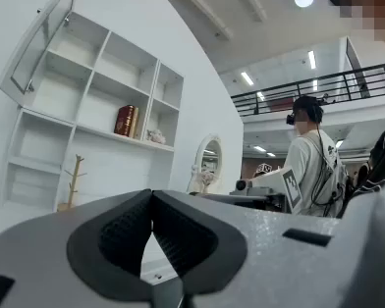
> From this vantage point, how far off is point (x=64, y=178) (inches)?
27.3 inches
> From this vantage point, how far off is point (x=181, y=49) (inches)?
55.8 inches
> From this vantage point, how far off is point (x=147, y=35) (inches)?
41.7 inches
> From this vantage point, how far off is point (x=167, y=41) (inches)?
49.3 inches
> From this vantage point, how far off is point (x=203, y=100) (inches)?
68.6 inches
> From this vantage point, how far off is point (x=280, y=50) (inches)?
160.5 inches
